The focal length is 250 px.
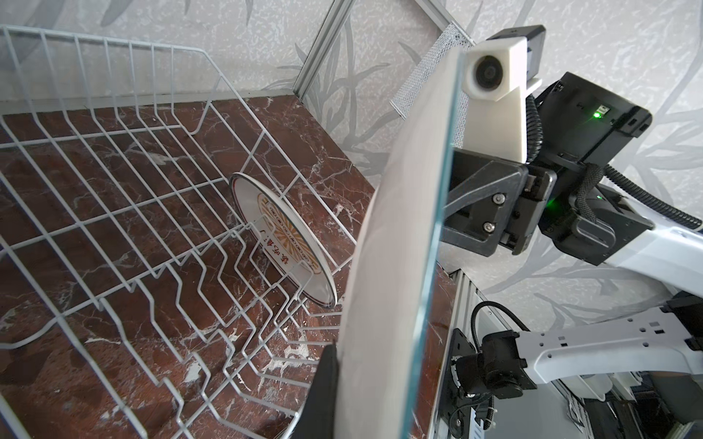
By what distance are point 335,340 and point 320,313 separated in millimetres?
47

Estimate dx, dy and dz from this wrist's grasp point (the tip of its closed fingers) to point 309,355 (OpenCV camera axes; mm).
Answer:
(-59, 139, 273)

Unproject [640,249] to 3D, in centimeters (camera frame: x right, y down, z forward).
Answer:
(28.4, 2.8, 24.1)

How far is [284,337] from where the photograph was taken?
0.354m

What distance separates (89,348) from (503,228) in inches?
15.45

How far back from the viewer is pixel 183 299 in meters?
0.308

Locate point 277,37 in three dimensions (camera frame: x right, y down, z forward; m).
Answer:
(-0.173, -0.400, 0.582)

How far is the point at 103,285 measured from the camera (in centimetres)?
27.0

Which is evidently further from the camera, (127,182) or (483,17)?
(483,17)

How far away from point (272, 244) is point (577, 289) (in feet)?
2.523

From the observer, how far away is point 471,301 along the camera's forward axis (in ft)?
2.344

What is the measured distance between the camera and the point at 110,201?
316 mm

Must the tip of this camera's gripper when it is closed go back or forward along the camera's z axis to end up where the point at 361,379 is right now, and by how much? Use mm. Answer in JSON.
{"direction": "back", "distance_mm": 33}

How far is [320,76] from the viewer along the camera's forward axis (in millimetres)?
746

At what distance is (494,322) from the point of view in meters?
0.725

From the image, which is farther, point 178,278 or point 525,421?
point 525,421

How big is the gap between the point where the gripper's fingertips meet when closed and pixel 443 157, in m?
0.076

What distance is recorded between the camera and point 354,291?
77 millimetres

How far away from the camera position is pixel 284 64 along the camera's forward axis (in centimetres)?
66.8

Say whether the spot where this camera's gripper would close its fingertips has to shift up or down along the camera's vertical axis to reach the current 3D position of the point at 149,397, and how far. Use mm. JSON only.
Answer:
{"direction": "down", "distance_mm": 118}

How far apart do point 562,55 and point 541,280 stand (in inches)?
20.05

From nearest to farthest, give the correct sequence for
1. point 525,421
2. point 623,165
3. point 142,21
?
1. point 142,21
2. point 623,165
3. point 525,421

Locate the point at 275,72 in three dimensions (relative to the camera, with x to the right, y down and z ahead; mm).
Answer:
(-203, -369, 664)

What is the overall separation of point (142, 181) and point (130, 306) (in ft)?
0.543

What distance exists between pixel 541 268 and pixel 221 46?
91.0 cm

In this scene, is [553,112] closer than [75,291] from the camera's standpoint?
Yes

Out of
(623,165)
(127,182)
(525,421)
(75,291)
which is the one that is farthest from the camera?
(525,421)
